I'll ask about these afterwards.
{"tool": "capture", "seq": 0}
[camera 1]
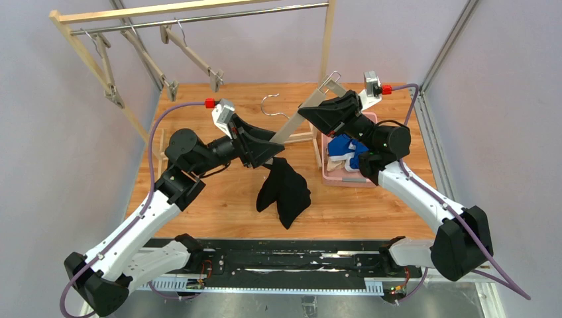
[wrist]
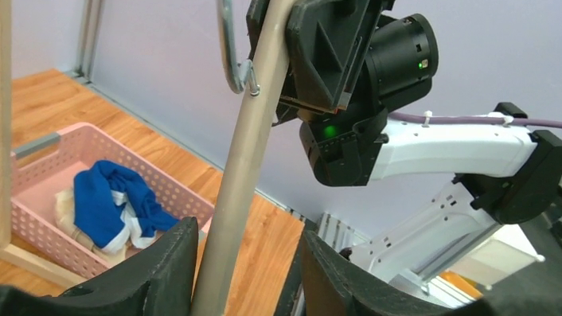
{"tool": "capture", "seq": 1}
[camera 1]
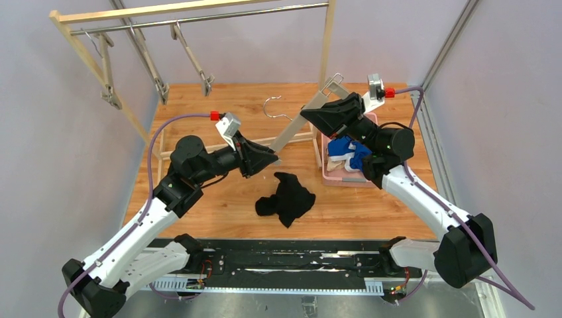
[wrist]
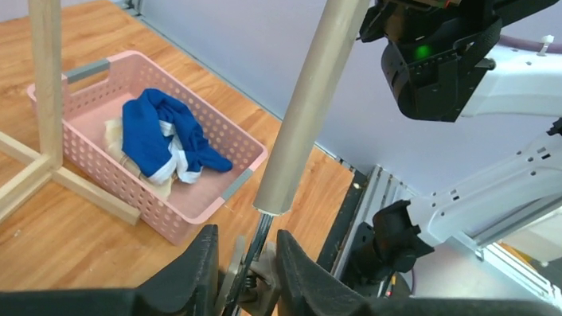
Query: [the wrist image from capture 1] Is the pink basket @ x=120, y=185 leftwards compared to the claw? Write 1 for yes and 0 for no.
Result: 1
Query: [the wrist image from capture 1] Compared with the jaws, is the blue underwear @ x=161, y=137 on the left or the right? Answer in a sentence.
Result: Aligning the TCP with the blue underwear @ x=161, y=137 requires a shift to the left.
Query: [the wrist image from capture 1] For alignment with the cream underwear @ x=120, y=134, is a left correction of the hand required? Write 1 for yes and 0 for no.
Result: 1
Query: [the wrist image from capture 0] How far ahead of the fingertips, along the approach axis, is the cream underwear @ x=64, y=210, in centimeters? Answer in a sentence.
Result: The remaining forward travel before the fingers are even with the cream underwear @ x=64, y=210 is 21.1 centimetres.
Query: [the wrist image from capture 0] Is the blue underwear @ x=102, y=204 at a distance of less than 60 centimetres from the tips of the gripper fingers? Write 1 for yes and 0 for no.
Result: 1
